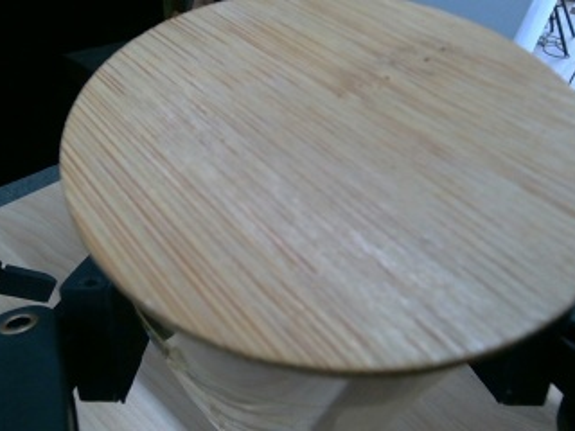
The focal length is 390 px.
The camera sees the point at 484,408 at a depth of 29.2 cm.
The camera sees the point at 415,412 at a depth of 28.4 cm.
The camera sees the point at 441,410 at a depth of 28.8 cm.
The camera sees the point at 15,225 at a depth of 39.8 cm.
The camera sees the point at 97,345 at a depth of 8.0 cm.
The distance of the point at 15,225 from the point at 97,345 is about 40.7 cm.
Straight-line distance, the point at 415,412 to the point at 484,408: 5.2 cm.
